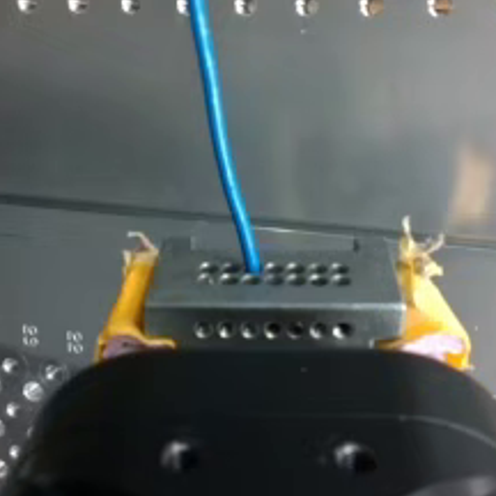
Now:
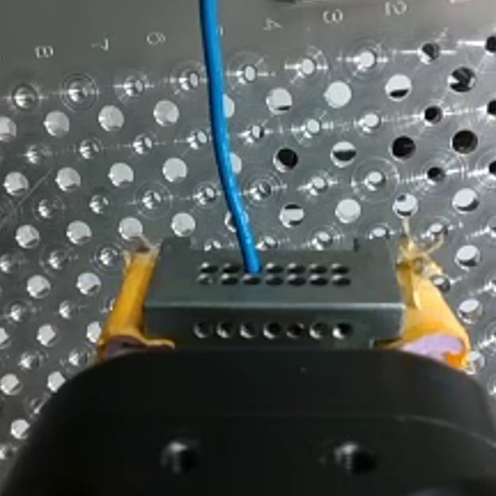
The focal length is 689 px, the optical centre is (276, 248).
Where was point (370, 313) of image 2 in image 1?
moved
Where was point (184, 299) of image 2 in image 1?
moved
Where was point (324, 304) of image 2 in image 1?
moved
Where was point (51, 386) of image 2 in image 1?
out of view
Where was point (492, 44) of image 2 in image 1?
out of view
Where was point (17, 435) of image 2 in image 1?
out of view
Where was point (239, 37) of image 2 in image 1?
out of view
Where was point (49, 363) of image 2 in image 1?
out of view
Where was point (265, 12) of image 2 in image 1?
out of view
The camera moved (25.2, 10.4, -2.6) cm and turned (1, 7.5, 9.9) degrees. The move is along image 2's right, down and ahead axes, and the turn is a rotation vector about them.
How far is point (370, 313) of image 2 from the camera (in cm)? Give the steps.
In image 1: it moved, so can't triangulate
Estimated depth ≈ 10.9 cm
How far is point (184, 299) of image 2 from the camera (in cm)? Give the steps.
In image 1: it moved, so can't triangulate
Estimated depth ≈ 11.1 cm
